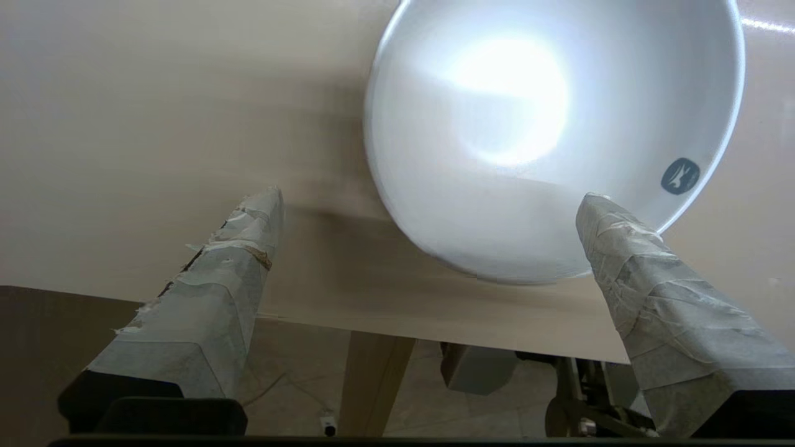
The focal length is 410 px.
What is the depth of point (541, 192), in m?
0.173
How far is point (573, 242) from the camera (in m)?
0.155
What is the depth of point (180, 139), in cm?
18.5
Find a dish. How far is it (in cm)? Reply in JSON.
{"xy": [546, 124], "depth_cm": 17.6}
